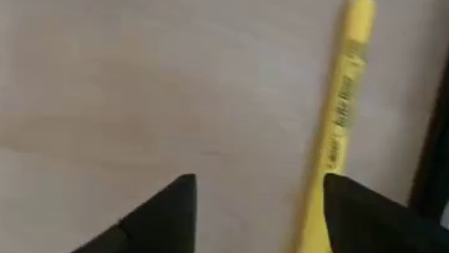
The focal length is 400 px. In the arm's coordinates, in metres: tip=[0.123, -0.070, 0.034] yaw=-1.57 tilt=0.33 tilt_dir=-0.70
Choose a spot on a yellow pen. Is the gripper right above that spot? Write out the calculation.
Yellow pen: at (337, 137)
Spot straight below the gripper: (222, 155)
Error right in the picture: about 0.047 m
Error up in the picture: about 0.005 m
Picture right, in the arm's axes = (cos(yaw), sin(yaw)) = (cos(-1.57), sin(-1.57)) = (0.001, -1.000)
Picture up, in the arm's axes = (-sin(yaw), cos(yaw)) = (1.000, 0.001)
Move = error right * picture right + error up * picture up = 0.047 * (0.001, -1.000) + 0.005 * (1.000, 0.001) = (0.005, -0.047) m
Target = tip + move = (0.123, -0.070) + (0.005, -0.047) = (0.128, -0.117) m
Length of the move = sqrt(0.005^2 + (-0.047)^2) = 0.047 m
Lined up (within 0.02 m)? 0.047 >= 0.02, so no
